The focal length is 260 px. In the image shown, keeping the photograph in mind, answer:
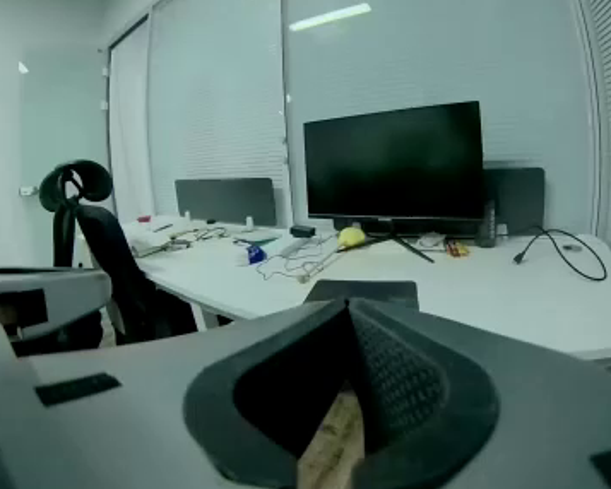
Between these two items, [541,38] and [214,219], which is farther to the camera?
[214,219]

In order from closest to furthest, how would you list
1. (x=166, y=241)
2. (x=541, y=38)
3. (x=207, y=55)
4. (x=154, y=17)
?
(x=541, y=38) < (x=166, y=241) < (x=207, y=55) < (x=154, y=17)

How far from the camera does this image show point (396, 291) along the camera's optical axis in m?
0.591

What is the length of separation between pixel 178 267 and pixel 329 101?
2.816 ft

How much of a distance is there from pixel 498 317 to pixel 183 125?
1.789 m

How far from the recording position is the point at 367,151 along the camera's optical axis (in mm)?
781

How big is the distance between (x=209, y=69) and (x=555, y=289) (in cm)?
179.4

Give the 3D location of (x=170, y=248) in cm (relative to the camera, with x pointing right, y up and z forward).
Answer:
(-56.5, -3.4, 106.7)

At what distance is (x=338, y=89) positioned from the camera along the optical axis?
92.1 centimetres

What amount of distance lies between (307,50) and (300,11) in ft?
0.715

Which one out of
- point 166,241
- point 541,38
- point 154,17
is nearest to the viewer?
point 541,38

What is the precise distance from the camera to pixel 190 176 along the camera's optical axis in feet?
5.080

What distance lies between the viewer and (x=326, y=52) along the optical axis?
2.922ft

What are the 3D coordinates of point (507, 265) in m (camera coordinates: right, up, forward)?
(0.545, -0.086, 0.591)

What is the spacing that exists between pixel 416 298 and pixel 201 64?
1643mm

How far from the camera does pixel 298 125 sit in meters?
1.066

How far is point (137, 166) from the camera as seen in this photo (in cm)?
188.6

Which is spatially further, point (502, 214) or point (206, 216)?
point (206, 216)

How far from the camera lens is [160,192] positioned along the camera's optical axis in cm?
178.8

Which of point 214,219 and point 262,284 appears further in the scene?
point 214,219

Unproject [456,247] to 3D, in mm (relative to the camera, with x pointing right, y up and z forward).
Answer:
(477, -26, 748)

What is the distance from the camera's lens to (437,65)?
0.696m

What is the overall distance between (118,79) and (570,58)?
315.4 cm
